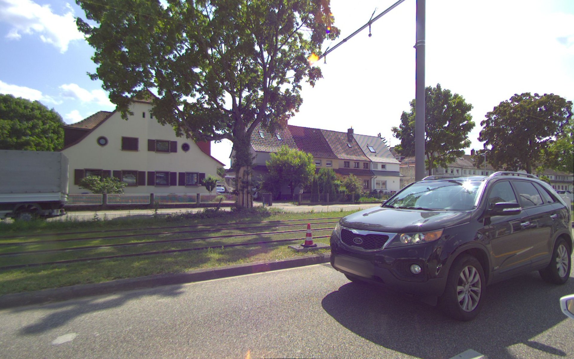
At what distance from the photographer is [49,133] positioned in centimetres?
3575

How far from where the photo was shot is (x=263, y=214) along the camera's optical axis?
14502 millimetres

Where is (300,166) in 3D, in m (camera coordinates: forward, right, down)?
(33.98, 1.32, -1.64)

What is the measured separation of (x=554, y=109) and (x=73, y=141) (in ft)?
152

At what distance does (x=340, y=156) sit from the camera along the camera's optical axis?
42.5 metres

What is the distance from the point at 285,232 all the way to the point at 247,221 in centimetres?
337

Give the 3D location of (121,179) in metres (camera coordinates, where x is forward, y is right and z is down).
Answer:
(25.16, -14.31, -0.18)

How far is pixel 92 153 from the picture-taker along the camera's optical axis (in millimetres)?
23926

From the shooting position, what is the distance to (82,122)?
2557 centimetres

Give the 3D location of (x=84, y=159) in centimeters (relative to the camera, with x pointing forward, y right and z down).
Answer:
(2367, -1648, -167)

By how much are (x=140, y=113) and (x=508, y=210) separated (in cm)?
2765

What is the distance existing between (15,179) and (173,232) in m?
7.03

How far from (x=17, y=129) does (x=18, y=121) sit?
1.10m

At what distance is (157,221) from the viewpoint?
1185cm

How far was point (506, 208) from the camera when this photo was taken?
13.3 ft

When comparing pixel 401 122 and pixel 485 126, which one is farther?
pixel 485 126

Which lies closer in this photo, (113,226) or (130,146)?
(113,226)

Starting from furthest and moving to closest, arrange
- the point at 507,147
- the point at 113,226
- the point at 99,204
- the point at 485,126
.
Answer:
1. the point at 485,126
2. the point at 507,147
3. the point at 99,204
4. the point at 113,226

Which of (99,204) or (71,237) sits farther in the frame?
(99,204)

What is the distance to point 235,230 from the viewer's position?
1013 cm

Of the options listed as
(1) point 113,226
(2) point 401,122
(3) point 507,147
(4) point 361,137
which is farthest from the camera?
(4) point 361,137

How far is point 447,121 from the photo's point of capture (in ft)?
72.9

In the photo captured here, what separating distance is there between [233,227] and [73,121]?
22889 mm
